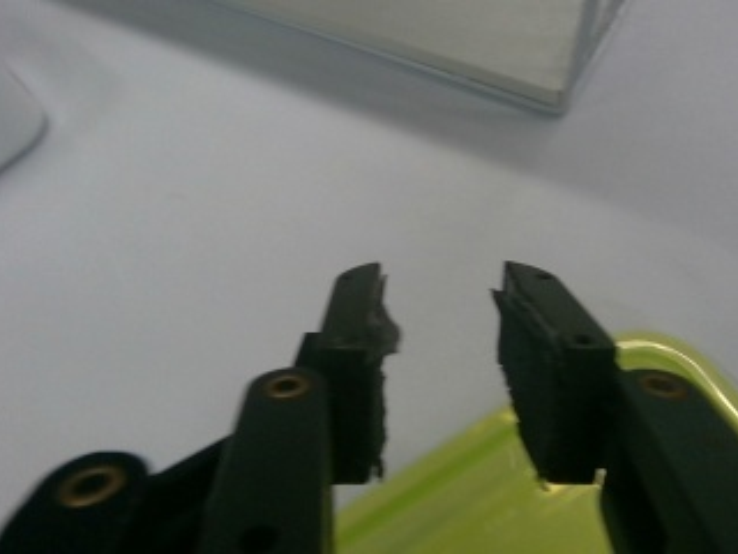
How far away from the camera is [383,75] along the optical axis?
28.7 centimetres

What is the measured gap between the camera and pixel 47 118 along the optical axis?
0.317 m

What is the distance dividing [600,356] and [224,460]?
0.176ft

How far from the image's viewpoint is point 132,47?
0.336 meters

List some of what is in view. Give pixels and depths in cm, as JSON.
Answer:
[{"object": "yellow lid", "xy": [478, 495], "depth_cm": 18.3}]

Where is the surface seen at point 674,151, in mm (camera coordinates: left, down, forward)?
(-148, -61, 233)

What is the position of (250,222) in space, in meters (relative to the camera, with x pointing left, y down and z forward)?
(0.060, -0.027, 0.258)

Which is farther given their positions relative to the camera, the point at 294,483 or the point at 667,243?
the point at 667,243

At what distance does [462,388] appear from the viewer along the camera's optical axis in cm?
20.2

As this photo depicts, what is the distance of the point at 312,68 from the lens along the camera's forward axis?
299 millimetres

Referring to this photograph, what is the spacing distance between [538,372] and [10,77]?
33.1 cm

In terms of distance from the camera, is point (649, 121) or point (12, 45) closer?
point (649, 121)

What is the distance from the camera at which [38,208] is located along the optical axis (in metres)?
0.286

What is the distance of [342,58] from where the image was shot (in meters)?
0.299

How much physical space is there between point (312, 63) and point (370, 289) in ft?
0.804

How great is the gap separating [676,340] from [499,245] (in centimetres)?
8.3

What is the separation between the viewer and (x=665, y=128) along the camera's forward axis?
239mm

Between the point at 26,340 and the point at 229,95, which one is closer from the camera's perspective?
the point at 26,340
